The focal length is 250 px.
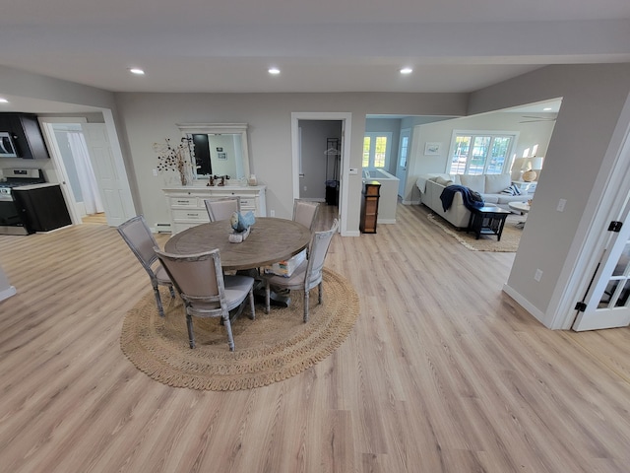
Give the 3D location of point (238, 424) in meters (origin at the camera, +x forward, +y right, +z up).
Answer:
(1.51, -0.46, -1.13)

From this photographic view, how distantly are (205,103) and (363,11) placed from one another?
3382 millimetres

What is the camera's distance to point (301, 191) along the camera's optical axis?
7.21m

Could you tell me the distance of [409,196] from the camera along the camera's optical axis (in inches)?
278

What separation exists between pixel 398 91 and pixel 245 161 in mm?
2651

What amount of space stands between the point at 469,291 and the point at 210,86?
13.9ft

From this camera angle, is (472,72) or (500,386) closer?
(500,386)

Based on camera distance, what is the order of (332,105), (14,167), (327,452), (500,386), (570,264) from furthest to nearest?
(14,167)
(332,105)
(570,264)
(500,386)
(327,452)

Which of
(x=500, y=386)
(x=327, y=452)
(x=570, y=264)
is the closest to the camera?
(x=327, y=452)

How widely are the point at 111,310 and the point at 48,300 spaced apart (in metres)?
0.79

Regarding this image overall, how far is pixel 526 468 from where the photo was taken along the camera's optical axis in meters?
1.30

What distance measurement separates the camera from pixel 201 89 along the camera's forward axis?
3662 millimetres

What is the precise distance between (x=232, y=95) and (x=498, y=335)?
462 centimetres

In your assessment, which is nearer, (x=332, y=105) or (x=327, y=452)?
(x=327, y=452)

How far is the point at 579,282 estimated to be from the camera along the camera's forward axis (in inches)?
83.4

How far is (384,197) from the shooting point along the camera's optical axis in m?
5.14

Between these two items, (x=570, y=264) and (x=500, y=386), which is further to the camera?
(x=570, y=264)

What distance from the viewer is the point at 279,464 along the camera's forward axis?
1.32 metres

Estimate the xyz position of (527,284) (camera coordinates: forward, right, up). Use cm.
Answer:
(257, 218, -49)

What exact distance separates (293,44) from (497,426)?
2.69 meters

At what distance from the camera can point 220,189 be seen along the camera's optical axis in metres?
4.07

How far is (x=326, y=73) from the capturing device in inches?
109

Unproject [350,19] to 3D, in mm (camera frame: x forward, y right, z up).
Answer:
(1551, 223, 1348)
